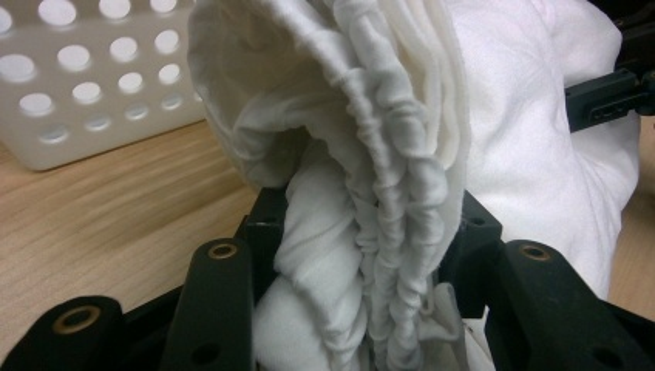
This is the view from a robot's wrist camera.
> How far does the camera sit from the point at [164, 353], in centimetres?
about 4.8 centimetres
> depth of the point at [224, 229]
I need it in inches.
about 5.8 inches
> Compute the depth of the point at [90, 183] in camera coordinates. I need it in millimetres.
about 141 millimetres
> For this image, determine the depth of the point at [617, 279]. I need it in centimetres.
about 18.9 centimetres
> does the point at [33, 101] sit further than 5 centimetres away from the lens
yes
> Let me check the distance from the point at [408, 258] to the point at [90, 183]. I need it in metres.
about 0.137 metres
